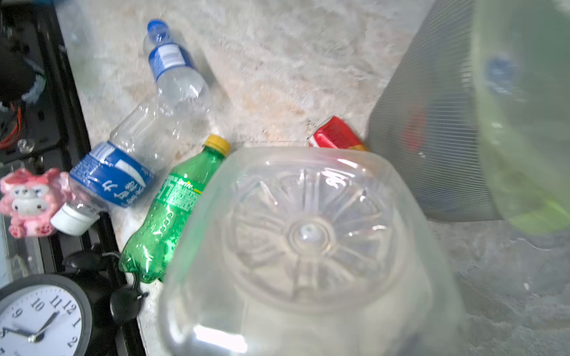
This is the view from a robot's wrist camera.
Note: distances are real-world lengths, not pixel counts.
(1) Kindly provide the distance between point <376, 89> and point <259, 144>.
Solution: 21.7cm.
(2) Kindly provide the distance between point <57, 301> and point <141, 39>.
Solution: 34.6cm.
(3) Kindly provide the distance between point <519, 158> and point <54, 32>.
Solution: 57.7cm.
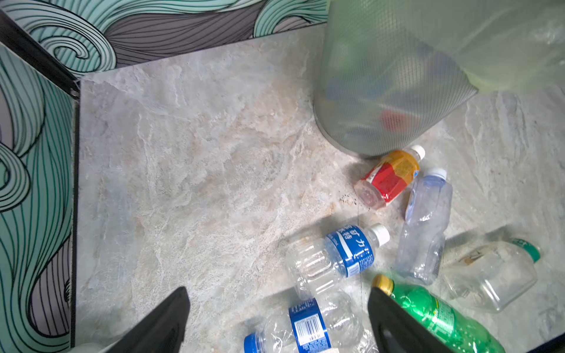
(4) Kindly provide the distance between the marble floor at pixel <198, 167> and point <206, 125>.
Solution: 8.7cm.
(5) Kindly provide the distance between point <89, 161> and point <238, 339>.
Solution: 40.7cm.
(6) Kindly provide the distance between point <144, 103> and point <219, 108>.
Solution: 16.1cm.
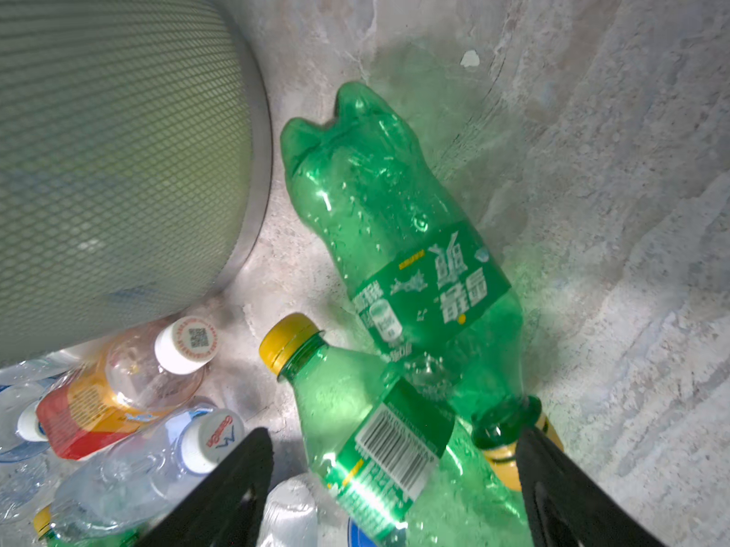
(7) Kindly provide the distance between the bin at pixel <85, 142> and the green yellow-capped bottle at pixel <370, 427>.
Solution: 13.6cm.
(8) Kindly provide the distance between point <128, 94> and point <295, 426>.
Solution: 18.6cm.
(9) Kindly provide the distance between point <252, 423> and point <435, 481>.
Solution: 14.5cm.
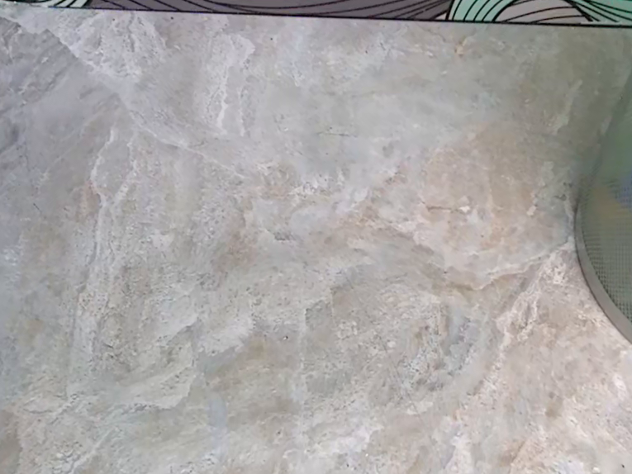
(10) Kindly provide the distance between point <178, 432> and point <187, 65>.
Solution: 28.5cm.
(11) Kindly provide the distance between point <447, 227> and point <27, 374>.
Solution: 27.6cm.
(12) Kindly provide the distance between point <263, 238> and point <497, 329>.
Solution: 17.4cm.
